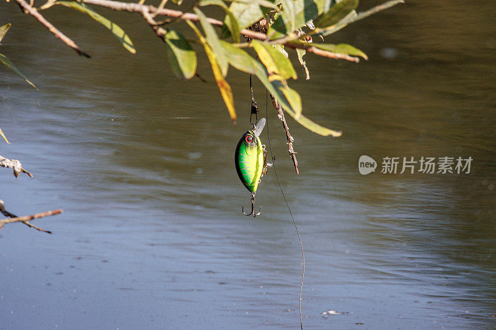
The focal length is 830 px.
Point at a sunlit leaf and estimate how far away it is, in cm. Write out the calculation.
Pixel: (217, 73)
Opposite edges: (190, 20), (235, 121)
Span in pixels = √((235 - 190)² + (121 - 20)²) = 111 px
Physical span ≈ 8.2 cm
Depth = focal length × physical span / span in pixels = 830 × 8.2 / 111 = 61.3 cm
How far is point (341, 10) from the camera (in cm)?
62.2
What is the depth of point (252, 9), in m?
0.622
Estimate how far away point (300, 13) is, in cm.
63.8
